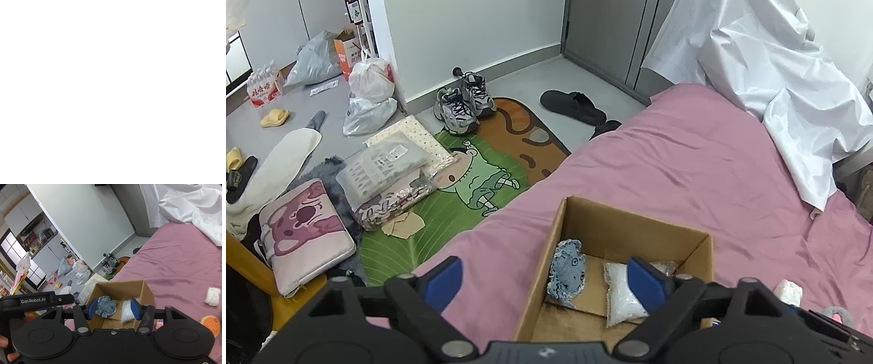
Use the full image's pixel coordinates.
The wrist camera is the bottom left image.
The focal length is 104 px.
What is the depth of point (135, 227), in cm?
149.6
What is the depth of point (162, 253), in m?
0.374
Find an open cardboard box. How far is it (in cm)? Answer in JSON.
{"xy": [149, 293], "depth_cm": 23.1}
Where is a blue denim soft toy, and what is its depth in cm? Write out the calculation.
Position in the image: (106, 307)
Endpoints: (104, 317), (108, 295)
Size in the image = √((108 - 104)² + (317 - 295)²) = 22 px
Actual size ≈ 6.8 cm
Distance from the camera = focal length · actual size / size in the image = 104 · 6.8 / 22 = 32.1 cm
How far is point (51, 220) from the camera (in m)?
0.944
